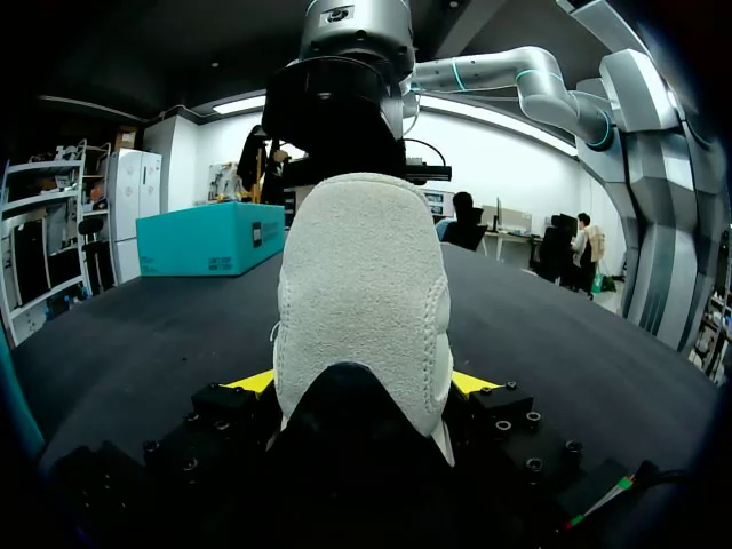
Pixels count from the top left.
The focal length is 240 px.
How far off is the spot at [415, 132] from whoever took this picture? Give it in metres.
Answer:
2.897
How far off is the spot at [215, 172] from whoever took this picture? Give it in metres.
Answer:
2.852
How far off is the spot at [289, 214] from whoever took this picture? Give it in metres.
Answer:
2.671
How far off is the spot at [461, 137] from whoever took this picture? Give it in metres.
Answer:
2.920
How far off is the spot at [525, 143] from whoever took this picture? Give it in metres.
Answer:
2.926
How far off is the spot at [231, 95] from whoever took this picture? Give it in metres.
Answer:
2.227
